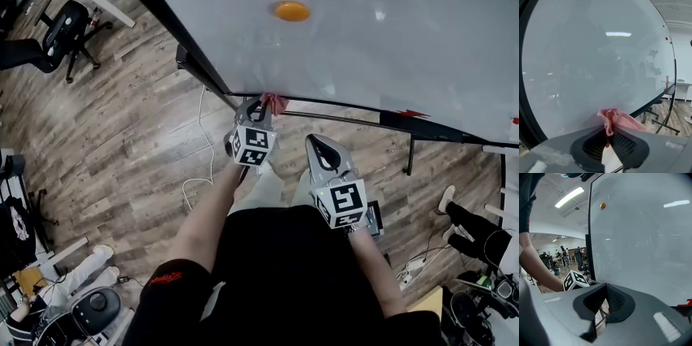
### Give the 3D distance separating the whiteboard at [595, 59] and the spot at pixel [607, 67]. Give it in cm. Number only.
2.3

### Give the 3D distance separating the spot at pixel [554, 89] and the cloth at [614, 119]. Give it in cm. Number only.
10.3

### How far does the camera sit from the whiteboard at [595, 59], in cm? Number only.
8.9

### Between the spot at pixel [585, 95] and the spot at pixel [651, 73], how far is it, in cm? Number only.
20.0

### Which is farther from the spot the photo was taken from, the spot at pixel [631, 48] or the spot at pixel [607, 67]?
spot at pixel [631, 48]

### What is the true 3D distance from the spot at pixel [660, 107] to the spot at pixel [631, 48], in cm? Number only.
210.9

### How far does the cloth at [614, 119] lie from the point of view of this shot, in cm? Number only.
10.2

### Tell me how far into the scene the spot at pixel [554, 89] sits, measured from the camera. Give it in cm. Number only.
6.6

